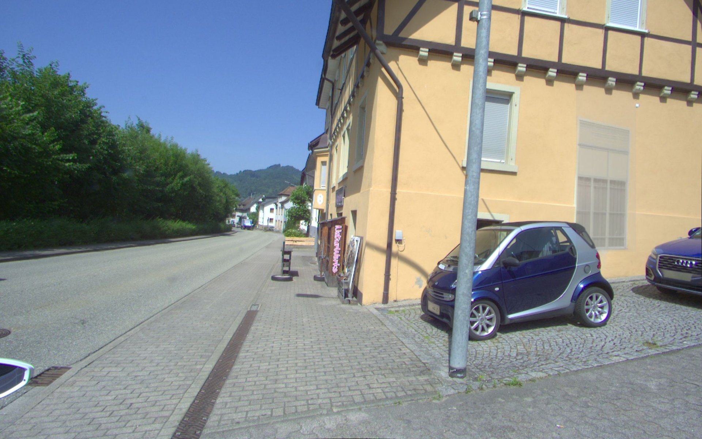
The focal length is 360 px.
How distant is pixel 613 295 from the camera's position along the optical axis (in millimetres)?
5354

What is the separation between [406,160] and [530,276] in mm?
3498

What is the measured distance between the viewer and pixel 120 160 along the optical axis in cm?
2296

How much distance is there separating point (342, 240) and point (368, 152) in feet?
9.20

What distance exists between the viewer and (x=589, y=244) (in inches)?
211

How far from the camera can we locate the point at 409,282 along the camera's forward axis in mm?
7579

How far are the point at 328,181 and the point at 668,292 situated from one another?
45.9 ft

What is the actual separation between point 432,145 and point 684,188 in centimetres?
648

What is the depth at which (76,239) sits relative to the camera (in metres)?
18.1

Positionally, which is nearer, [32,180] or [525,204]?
[525,204]

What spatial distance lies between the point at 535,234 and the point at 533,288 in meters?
1.39

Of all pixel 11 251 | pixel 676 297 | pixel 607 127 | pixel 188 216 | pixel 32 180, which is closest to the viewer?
pixel 676 297

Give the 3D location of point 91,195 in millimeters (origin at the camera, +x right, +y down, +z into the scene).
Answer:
(-16663, -1876, 23045)

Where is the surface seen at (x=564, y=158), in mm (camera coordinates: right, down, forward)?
(4821, -1474, 8127)

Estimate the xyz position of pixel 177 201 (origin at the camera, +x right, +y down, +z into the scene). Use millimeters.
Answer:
(-18193, -2524, 37457)

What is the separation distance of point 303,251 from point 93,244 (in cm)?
1210

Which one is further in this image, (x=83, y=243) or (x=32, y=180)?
(x=83, y=243)

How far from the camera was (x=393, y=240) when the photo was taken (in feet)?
24.6

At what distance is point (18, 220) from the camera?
14628 millimetres

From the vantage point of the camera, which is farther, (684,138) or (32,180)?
(32,180)

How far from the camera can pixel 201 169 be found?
41.5 m

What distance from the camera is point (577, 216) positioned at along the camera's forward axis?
8.17 meters

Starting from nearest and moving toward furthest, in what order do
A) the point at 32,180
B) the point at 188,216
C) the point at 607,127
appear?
the point at 607,127
the point at 32,180
the point at 188,216
